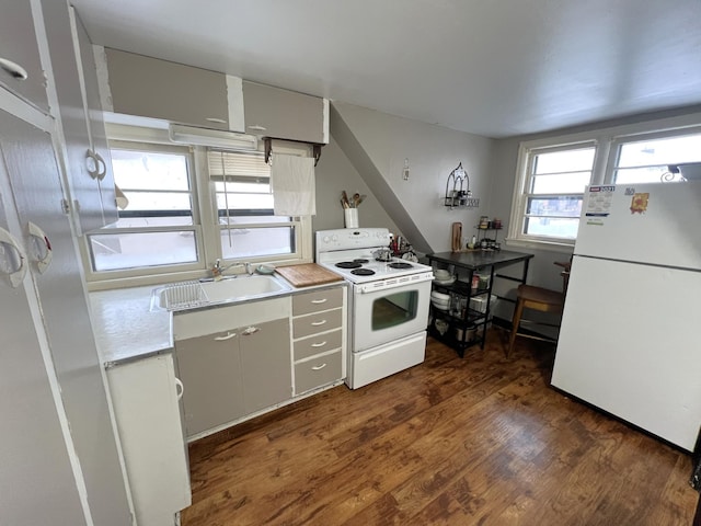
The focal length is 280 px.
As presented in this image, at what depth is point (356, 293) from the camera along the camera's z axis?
6.78 ft

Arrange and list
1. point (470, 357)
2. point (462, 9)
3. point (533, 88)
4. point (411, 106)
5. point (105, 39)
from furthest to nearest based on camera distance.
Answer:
point (470, 357)
point (411, 106)
point (533, 88)
point (105, 39)
point (462, 9)

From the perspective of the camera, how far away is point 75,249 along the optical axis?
32.1 inches

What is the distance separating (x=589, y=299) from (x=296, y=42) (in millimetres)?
2505

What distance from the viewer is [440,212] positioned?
3045 millimetres

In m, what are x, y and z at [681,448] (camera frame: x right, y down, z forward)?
(2.06, 1.16, 1.72)

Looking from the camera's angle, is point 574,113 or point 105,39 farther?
point 574,113

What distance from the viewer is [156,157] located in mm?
1904

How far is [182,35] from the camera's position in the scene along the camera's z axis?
1325 mm

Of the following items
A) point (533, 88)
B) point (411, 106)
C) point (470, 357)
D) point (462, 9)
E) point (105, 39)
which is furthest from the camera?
point (470, 357)

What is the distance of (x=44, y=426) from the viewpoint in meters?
0.53

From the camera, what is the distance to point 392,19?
118 cm

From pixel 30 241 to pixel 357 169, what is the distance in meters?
2.42

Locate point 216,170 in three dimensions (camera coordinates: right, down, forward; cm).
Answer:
(-100, -69, 206)

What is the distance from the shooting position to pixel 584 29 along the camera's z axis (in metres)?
1.20

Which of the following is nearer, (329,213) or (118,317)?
(118,317)

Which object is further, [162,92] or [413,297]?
[413,297]

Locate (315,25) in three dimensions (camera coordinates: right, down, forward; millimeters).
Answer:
(-155, -1064, 1240)

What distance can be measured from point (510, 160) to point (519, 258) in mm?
1193

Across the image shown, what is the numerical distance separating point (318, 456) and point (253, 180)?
2012 mm

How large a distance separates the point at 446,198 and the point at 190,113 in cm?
244

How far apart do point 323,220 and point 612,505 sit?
8.50ft

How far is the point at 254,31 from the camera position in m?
1.29
